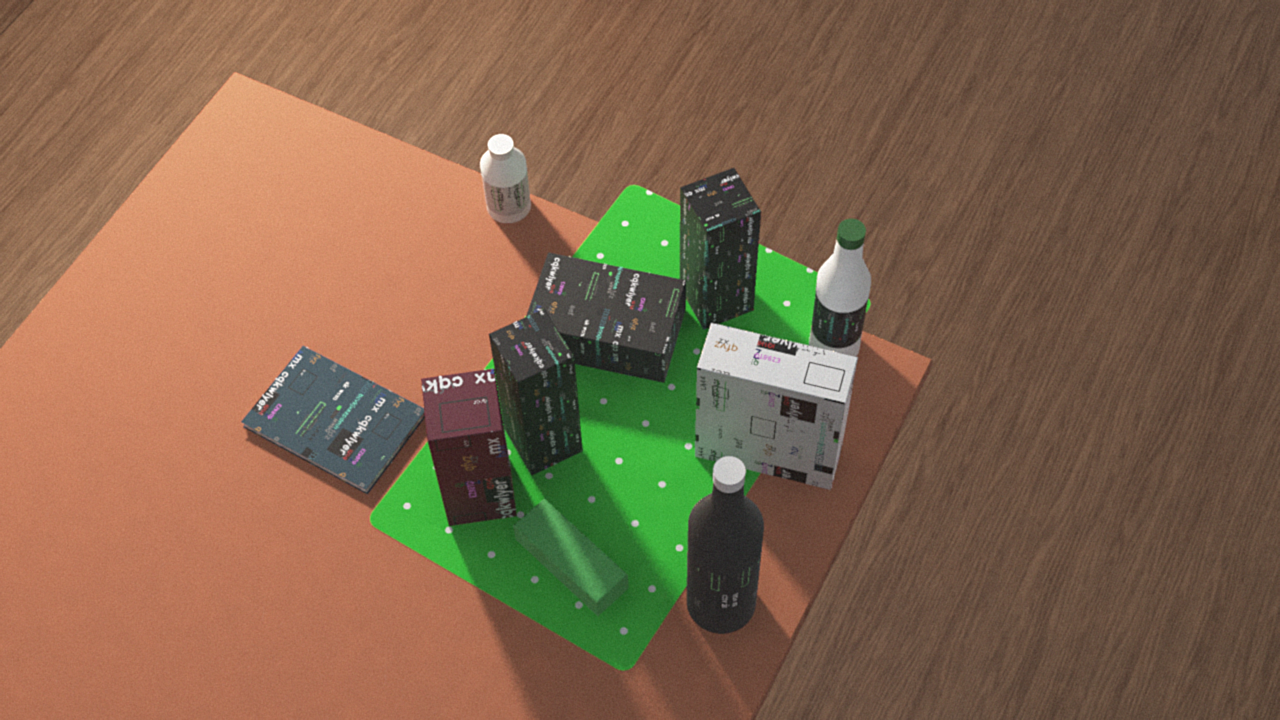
Q1. Is the bottle located at (724, 552) nearer to the camera than the book located at (334, 419), or the other way round?
A1. the bottle

Q2. Pick the farther one: pixel (590, 621) or pixel (886, 685).
A2. My answer is pixel (886, 685).

Q3. What's the straight distance from the book located at (334, 419) over to the box located at (537, 391) in meters?
A3. Just about 0.30 meters.

